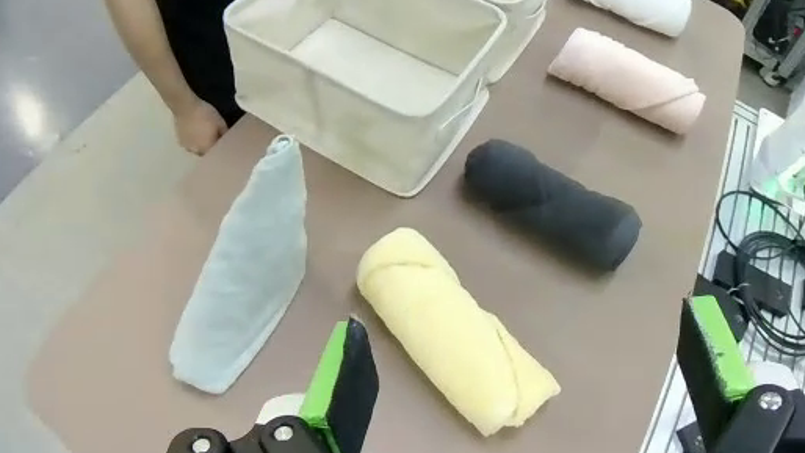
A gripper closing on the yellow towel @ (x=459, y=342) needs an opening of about 0.078 m.
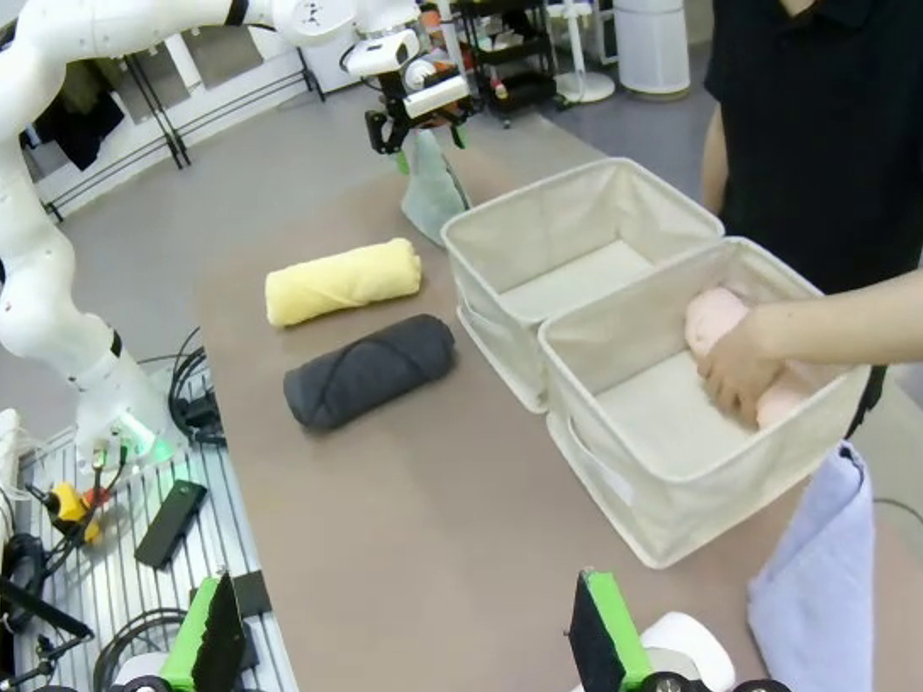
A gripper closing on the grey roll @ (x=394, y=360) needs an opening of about 0.078 m.
